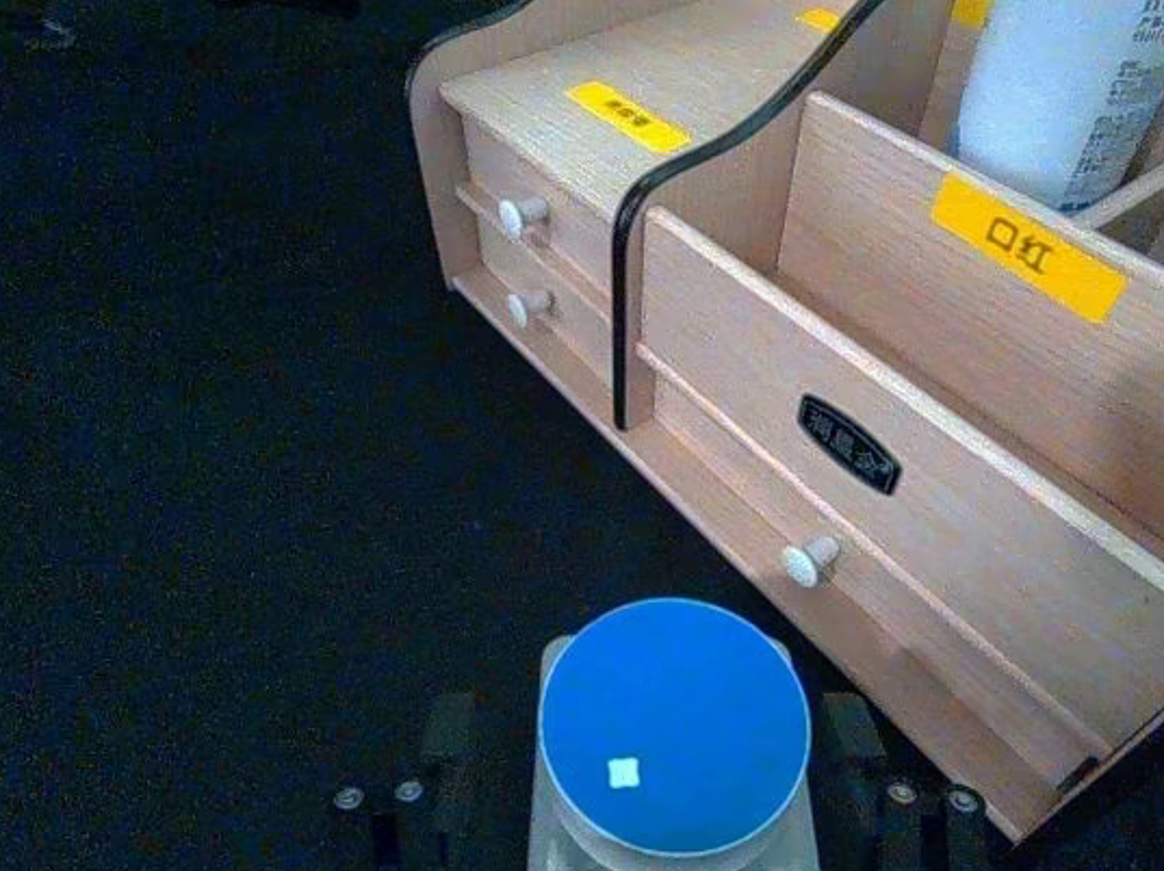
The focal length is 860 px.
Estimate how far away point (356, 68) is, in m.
0.479
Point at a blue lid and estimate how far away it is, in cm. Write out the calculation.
Pixel: (673, 726)
Endpoints: (580, 633), (770, 823)
Span in pixels = √((770 - 580)² + (823 - 633)²) = 269 px
Actual span ≈ 5.3 cm
Depth = focal length × actual span / span in pixels = 860 × 5.3 / 269 = 16.9 cm
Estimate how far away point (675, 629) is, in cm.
18.1
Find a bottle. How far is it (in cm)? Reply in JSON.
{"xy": [1097, 16], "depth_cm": 18.1}
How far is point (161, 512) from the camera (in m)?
0.273
